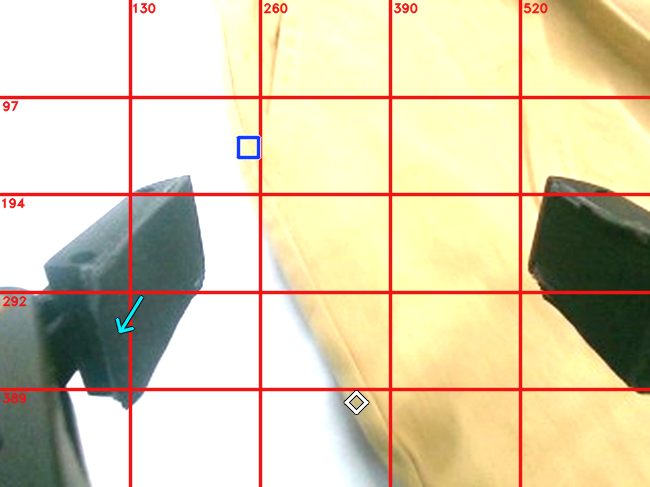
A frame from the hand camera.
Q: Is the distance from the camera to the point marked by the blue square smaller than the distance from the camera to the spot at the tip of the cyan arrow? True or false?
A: False.
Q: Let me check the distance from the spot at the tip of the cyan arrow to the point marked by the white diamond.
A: 6.9 cm.
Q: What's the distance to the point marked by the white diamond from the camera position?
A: 12.1 cm.
